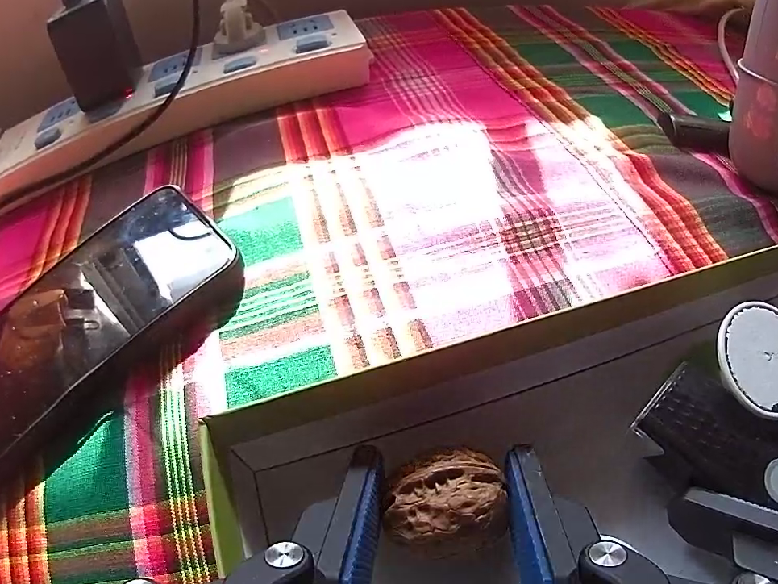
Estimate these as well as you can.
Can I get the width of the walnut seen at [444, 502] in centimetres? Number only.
2.8
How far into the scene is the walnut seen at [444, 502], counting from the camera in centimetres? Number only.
10.1
